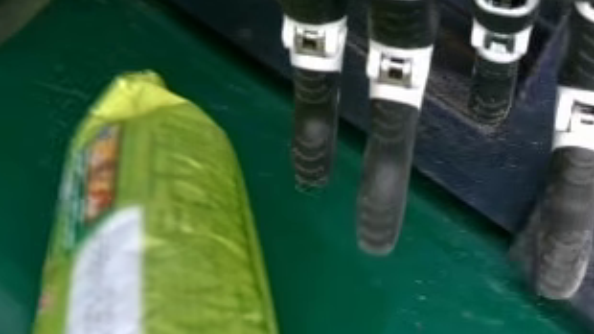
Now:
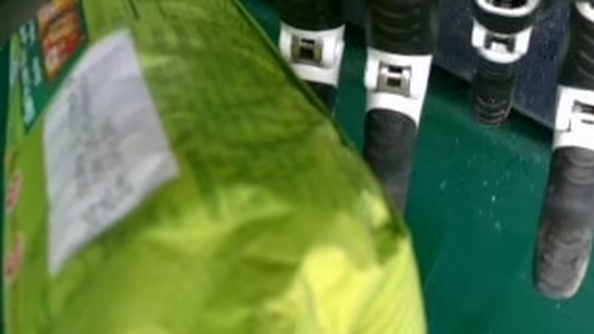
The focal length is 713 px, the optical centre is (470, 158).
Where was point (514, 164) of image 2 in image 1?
[453, 260]
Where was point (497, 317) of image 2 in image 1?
out of view
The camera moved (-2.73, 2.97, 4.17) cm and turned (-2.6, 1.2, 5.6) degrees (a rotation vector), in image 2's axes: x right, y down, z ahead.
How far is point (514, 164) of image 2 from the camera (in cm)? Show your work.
In image 1: (453, 260)
Lens distortion: small
With the camera's turn undone = (453, 260) rotated by (2.6, -1.2, -5.6) degrees = (447, 229)
Shift in x = 447 − 514 = -67 px
Pixels from centre = 447 − 470 = -23 px
Depth = (focal length × move right − pixels from centre × move ahead) ÷ shift = (713 × (-2.73) − (-23) × 4.17) ÷ (-67) = (-1946.49 − (-95.91)) ÷ (-67) = -1850.58 ÷ (-67) = 27.6 cm
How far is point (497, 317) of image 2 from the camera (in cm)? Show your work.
In image 1: out of view, so can't triangulate
Depth by eye ≈ 16.5 cm
